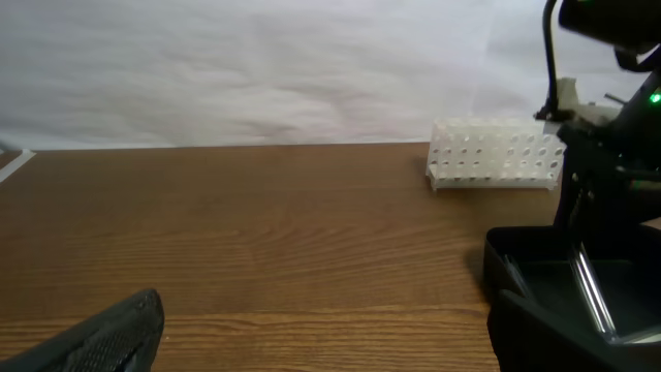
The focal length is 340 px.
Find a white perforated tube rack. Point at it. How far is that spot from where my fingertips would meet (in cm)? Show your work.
Where the fingertips would meet: pixel (324, 310), depth ≈ 9.7 cm
White perforated tube rack: pixel (496, 156), depth ≈ 46.2 cm
Forward = object depth − fingertip depth = 46.2 − 9.7 = 36.5 cm
Right of the fingertips ≈ 23.8 cm
Down from the fingertips ≈ -7.8 cm
Total distance = √(forward² + right² + down²) = √(36.5² + 23.8² + (-7.8)²) = 44.3 cm
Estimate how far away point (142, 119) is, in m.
0.608
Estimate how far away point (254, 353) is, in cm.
27.2
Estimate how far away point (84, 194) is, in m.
0.491
